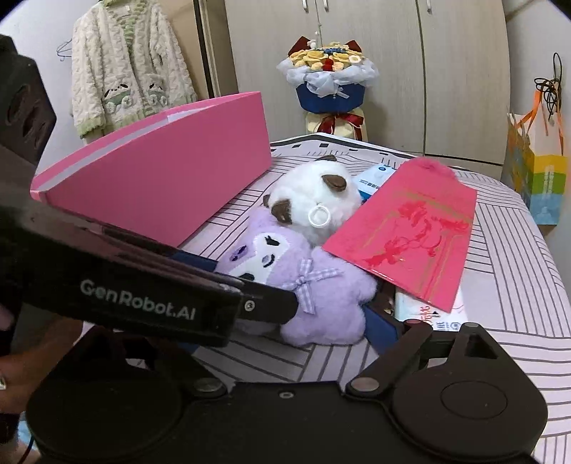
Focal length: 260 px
depth at the plush @ (303,285): 14.1 cm
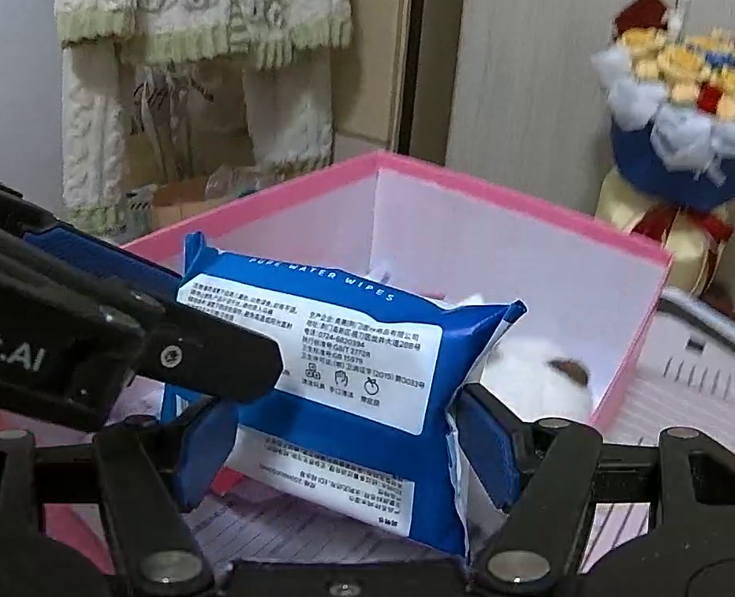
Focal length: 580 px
depth at the white plush toy @ (533,379): 23.0 cm
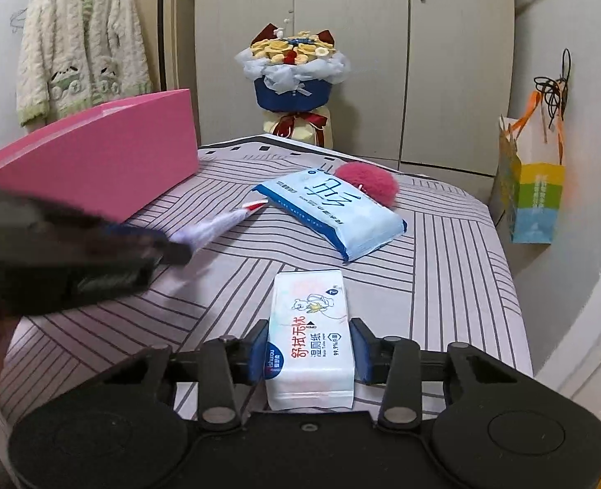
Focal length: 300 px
depth at the blue wipes pack @ (333,210): 25.2 cm
